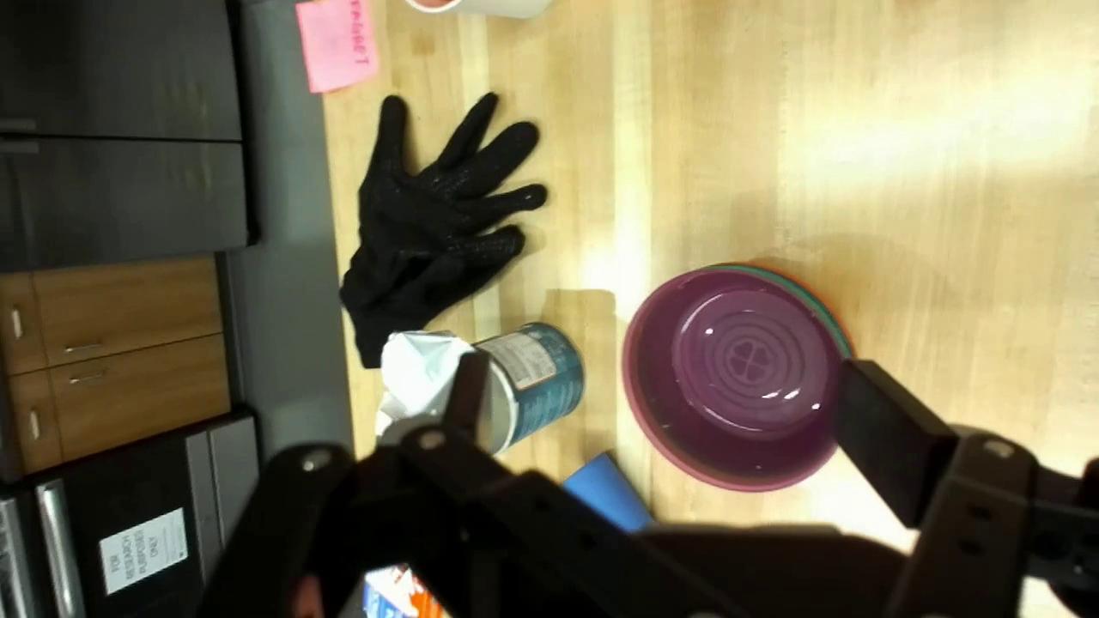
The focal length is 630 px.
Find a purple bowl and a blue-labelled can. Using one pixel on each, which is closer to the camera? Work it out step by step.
Purple bowl: at (731, 354), depth ≈ 36.3 cm
Blue-labelled can: at (536, 383), depth ≈ 41.1 cm
Depths: 36.3 < 41.1
Closer: purple bowl
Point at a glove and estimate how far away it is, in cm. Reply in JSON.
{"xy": [425, 260], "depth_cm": 49.2}
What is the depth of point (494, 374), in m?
0.389
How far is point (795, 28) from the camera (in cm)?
33.9
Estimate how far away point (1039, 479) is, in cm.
11.0
